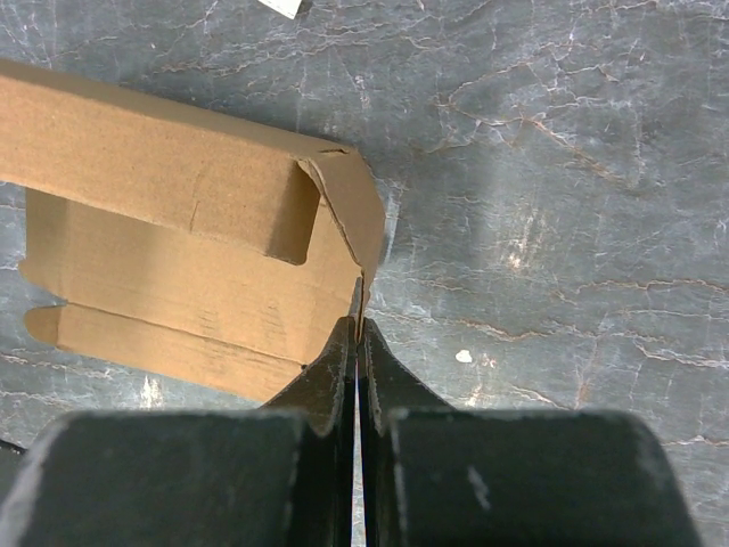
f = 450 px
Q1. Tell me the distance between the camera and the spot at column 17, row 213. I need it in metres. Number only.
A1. 0.239

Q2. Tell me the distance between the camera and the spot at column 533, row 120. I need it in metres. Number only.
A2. 0.173

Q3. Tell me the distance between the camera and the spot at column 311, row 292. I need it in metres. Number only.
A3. 0.205

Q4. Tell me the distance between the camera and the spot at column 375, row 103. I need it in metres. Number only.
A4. 0.184

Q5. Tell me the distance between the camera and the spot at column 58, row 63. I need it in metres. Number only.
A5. 0.211

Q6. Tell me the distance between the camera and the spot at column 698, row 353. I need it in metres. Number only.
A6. 0.181

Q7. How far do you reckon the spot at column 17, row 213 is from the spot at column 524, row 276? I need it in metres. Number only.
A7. 0.263

